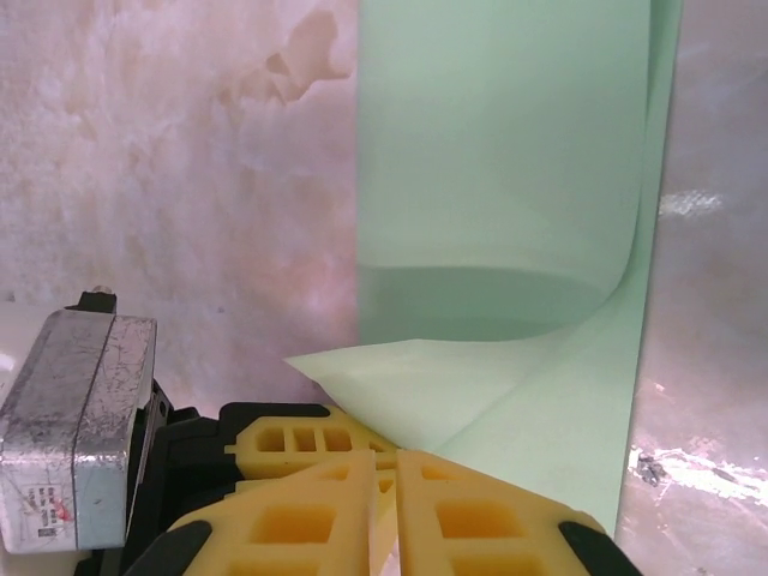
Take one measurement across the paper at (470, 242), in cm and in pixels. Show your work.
Real size: about 9.4 cm
Edge pixels: (360, 228), (648, 266)
Size in pixels = sqrt((648 - 360)^2 + (266 - 228)^2) = 290 px
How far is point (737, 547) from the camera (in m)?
0.115
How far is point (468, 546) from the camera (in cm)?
5.8
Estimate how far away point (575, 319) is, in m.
0.131
